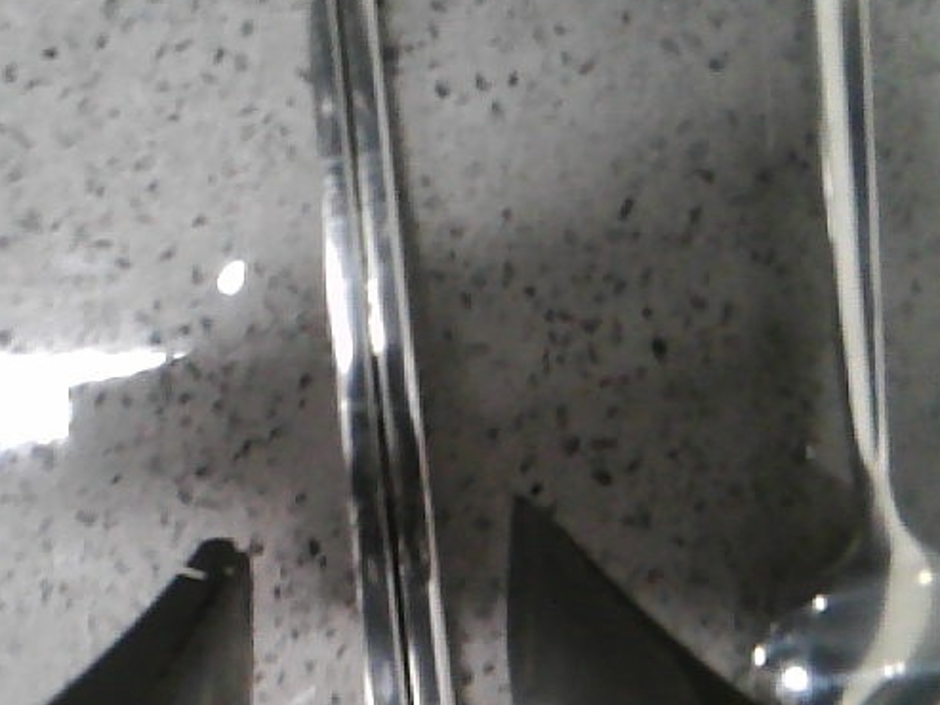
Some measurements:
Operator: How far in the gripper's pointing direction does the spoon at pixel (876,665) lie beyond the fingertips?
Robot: 2.1 centimeters forward.
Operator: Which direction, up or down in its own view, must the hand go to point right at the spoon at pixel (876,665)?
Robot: Go down.
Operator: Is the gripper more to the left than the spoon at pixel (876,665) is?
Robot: Yes.
